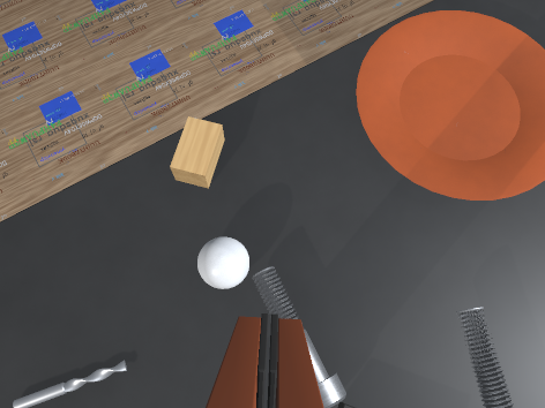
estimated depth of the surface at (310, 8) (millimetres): 1371
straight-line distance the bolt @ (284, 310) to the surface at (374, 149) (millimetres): 166
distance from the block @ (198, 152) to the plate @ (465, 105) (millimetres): 243
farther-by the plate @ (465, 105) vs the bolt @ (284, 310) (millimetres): 82
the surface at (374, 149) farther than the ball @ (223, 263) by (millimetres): 77
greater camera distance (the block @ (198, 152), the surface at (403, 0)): surface at (403, 0)
